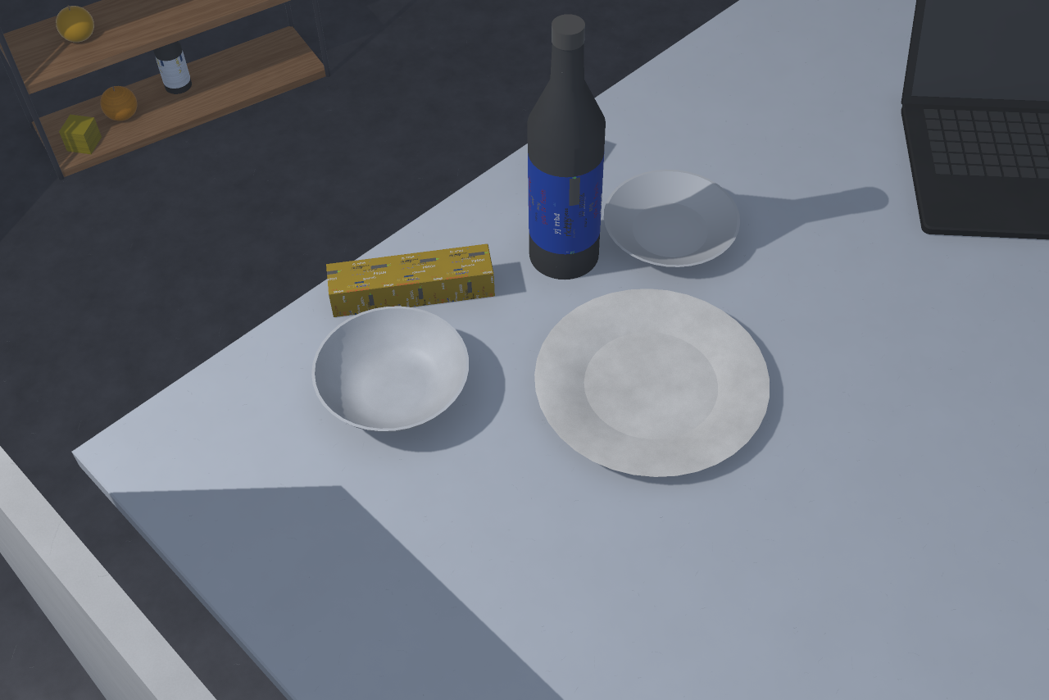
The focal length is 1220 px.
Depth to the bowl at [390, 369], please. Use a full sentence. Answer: The distance from the camera to the bowl at [390, 369] is 4 ft.
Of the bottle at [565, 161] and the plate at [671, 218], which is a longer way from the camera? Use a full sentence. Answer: Of the bottle at [565, 161] and the plate at [671, 218], the one sitting further away is the plate.
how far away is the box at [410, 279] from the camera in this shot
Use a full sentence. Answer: The distance between the lens and the box at [410, 279] is 4 ft.
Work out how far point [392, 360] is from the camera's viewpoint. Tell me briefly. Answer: The image puts point [392, 360] at a depth of 4 ft.
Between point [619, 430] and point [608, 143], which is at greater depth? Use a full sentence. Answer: When point [619, 430] and point [608, 143] are compared by camera distance, the farther is point [608, 143].
